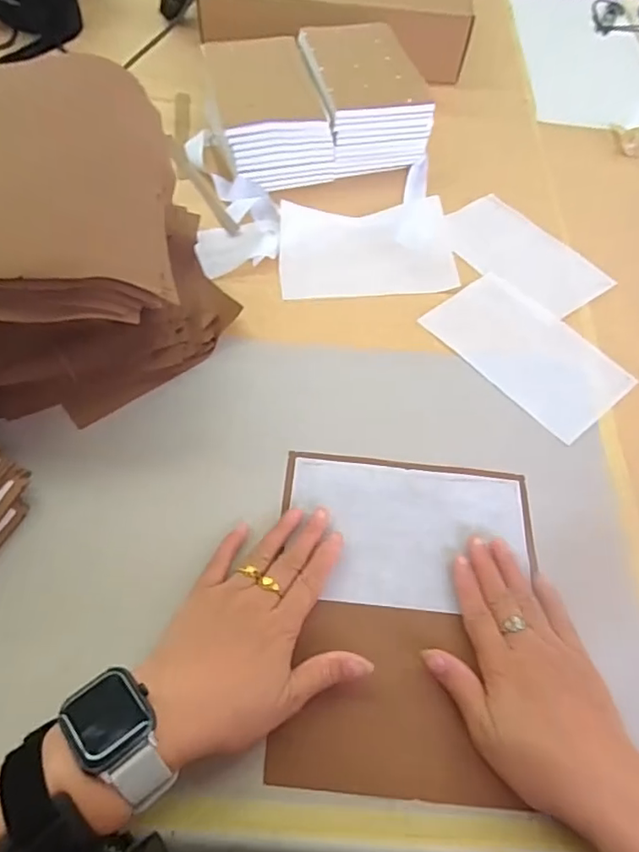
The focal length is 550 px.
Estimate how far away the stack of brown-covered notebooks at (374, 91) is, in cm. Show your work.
Opposite edges: (350, 25), (390, 171)
True size ≈ 17.8 cm
Apparent size = √((390 - 350)² + (171 - 25)²) = 151 px
Depth = focal length × true size / apparent size = 550 × 17.8 / 151 = 64.8 cm
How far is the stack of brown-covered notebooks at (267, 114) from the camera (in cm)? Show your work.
Opposite edges: (267, 38), (267, 192)
True size ≈ 17.5 cm
Apparent size = 192 - 38 = 154 px
Depth = focal length × true size / apparent size = 550 × 17.5 / 154 = 62.5 cm
